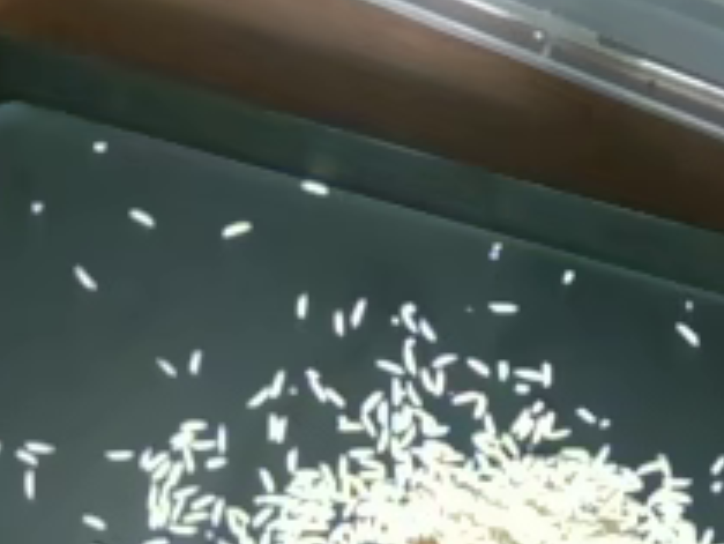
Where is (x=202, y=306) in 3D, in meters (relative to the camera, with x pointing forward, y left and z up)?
(0.274, 0.037, -0.009)

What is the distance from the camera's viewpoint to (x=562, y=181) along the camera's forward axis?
26.9cm

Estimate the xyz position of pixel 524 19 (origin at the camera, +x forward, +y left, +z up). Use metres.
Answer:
(0.266, -0.039, 0.059)

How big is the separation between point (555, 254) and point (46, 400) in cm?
12.7

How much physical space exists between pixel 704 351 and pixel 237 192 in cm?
11.8

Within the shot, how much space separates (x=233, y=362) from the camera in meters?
0.273

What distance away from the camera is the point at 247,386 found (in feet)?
0.893

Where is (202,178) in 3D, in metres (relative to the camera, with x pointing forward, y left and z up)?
(0.275, 0.037, 0.022)

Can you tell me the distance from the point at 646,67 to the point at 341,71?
0.237 ft

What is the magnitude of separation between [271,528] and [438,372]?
0.055 metres

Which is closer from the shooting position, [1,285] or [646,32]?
[646,32]

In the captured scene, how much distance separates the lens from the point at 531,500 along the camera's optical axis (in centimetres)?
26.4

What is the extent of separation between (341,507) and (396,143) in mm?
88

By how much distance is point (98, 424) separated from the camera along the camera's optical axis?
0.902 ft

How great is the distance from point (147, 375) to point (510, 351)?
0.087 m

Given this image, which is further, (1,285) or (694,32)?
(1,285)

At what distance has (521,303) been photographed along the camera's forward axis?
0.267 metres

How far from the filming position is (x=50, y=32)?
28.2 cm

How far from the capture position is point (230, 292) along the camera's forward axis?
27.3 centimetres

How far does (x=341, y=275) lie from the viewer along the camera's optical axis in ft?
0.890
